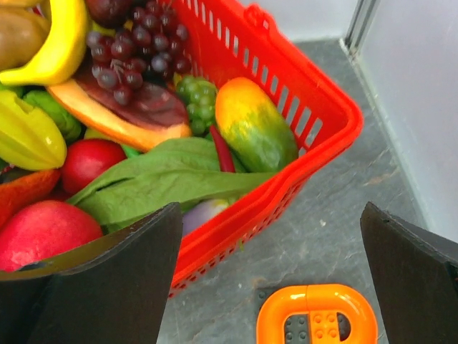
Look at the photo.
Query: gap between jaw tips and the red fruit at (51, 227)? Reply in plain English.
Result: Distance from the claw tips to the red fruit at (51, 227) is estimated at 0.194 metres.
